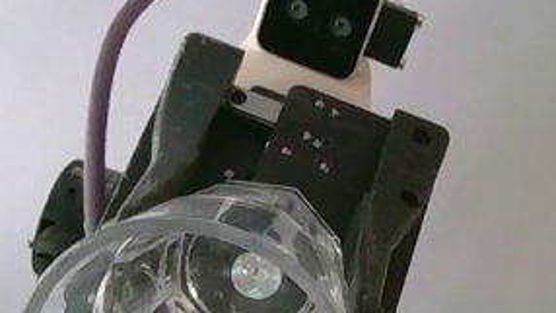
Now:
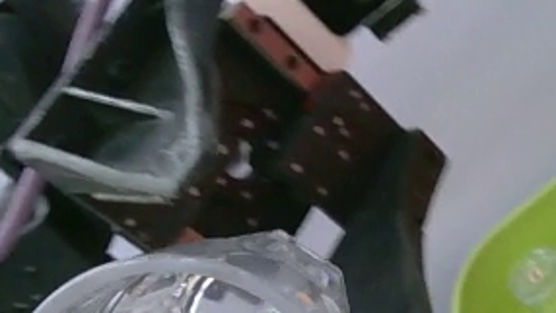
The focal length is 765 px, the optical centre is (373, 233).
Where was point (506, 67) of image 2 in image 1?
out of view
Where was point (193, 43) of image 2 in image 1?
moved
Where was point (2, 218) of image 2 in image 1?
out of view
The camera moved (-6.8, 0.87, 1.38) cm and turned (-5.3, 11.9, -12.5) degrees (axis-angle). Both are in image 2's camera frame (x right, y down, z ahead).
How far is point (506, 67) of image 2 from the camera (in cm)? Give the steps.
Same point in image 1: out of view, so can't triangulate
Depth by eye ≈ 71.0 cm
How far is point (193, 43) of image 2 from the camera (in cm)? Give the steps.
Same point in image 1: it moved, so can't triangulate
Depth by eye ≈ 21.3 cm
